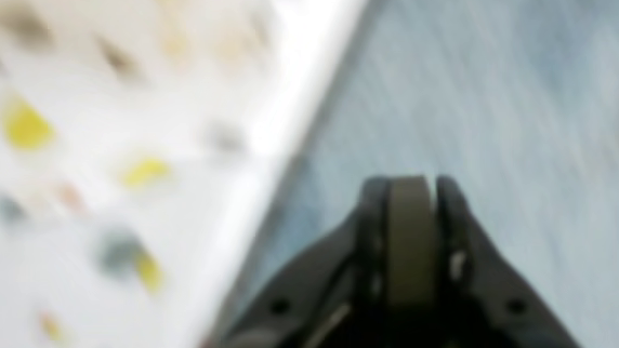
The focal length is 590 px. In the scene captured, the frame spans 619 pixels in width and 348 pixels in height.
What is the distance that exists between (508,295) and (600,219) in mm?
110

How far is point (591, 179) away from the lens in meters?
0.171

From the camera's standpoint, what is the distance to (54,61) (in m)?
0.143

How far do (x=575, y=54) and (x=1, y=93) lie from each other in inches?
5.57

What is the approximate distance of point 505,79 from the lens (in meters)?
0.159

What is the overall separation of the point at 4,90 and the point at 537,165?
0.135 m

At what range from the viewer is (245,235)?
0.158m

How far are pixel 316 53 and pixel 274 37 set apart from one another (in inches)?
0.41

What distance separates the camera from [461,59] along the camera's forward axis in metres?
0.155

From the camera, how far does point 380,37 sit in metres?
0.151

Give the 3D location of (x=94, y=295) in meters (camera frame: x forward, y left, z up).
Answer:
(0.155, 0.053, -0.031)

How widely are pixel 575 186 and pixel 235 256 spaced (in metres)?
0.102

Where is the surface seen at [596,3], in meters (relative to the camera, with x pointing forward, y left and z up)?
(0.157, -0.079, 0.047)

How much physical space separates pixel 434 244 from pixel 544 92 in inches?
3.22

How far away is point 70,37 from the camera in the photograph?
14.3 centimetres

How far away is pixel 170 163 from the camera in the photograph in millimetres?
151

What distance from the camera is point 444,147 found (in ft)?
0.528

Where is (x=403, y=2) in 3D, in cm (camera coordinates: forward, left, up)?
(15.0, -2.4, 4.2)
